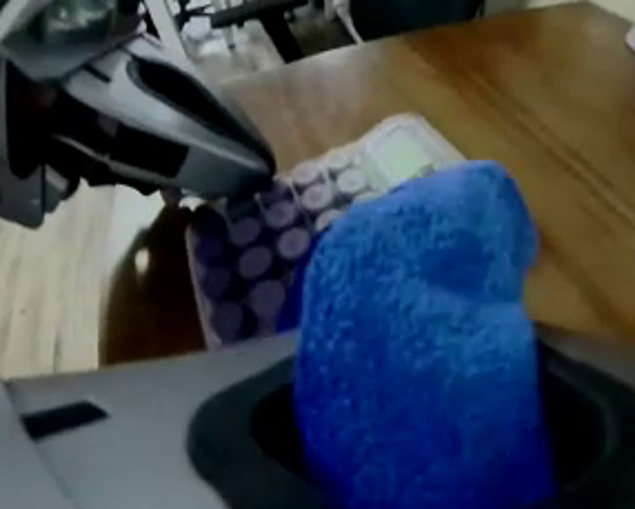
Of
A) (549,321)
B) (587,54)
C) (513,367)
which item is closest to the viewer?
(513,367)

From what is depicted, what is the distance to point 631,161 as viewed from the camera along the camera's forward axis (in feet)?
0.519

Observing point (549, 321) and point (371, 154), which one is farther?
point (371, 154)

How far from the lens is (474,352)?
0.261ft

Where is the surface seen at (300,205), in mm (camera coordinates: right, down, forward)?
(-9, -25, 178)

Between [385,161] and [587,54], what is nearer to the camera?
[385,161]

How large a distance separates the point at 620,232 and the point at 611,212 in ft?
0.049

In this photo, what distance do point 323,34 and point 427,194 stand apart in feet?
7.321

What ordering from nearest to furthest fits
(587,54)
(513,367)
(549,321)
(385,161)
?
1. (513,367)
2. (549,321)
3. (385,161)
4. (587,54)

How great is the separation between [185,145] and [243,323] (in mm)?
81

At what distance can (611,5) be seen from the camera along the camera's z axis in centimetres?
24.1

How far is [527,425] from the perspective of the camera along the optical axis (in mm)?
77

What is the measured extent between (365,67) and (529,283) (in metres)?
0.241

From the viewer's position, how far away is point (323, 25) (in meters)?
1.942

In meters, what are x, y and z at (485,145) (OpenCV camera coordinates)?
(0.112, -0.071, 0.200)

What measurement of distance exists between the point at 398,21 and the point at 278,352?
2.350 ft

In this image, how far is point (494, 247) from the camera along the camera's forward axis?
0.090 meters

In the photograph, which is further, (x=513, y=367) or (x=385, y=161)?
(x=385, y=161)

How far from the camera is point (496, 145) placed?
0.198 meters

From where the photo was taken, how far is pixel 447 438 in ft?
0.253

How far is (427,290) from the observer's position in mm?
84

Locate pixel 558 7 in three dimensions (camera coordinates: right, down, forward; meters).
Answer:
(0.299, -0.312, 0.274)

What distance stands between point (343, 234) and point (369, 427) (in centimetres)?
4.8
